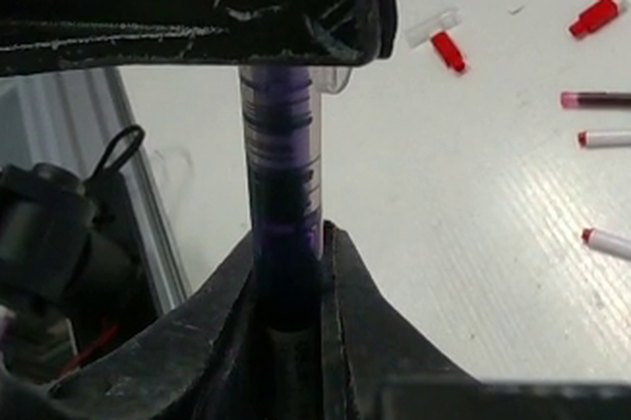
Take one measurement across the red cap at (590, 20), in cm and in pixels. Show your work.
Physical size ≈ 3.7 cm
Edge pixels: (572, 34), (617, 1)
Apparent size = √((617 - 572)² + (34 - 1)²) = 56 px
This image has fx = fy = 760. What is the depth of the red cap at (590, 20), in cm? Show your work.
Depth = focal length · physical size / apparent size = 760 · 3.7 / 56 = 50.2 cm
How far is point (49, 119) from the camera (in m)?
0.693
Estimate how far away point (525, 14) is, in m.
0.556
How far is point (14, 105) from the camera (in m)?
0.722
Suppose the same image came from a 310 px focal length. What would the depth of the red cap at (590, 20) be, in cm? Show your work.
Depth = focal length · physical size / apparent size = 310 · 3.7 / 56 = 20.5 cm
